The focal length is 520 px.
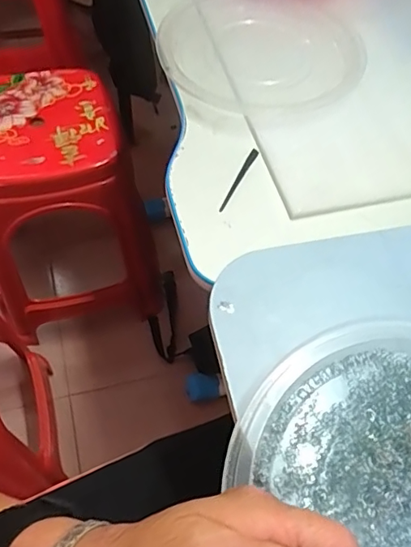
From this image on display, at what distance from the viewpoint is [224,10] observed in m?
0.643

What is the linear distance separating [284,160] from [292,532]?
400 millimetres

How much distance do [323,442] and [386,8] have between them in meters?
0.578

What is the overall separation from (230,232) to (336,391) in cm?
20.5

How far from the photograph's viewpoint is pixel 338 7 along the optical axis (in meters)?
0.649

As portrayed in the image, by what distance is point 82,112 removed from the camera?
87.9 centimetres

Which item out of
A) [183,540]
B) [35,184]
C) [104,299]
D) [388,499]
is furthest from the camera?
[104,299]

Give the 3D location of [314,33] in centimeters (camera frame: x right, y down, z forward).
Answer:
(12.6, -27.7, 61.0)

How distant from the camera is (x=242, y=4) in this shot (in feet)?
2.102

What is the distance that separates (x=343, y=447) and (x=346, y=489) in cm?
2.4

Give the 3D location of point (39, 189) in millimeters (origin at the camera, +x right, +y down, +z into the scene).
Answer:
(-259, -131, 815)

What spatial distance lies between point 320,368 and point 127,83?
116.9 centimetres

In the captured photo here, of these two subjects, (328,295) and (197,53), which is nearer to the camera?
(328,295)

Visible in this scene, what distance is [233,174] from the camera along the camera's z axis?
0.522 meters

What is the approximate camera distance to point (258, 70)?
0.592 meters

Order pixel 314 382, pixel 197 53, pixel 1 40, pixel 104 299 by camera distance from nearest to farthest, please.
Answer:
pixel 314 382
pixel 197 53
pixel 104 299
pixel 1 40

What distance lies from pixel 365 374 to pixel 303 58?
1.333 ft

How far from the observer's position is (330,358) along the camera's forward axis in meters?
0.333

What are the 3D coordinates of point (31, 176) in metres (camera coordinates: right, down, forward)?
(-0.271, -0.151, 0.814)

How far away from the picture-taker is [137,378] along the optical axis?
3.574ft

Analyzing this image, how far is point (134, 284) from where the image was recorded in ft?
3.495

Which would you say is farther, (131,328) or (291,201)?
(131,328)

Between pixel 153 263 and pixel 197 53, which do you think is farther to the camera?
pixel 153 263
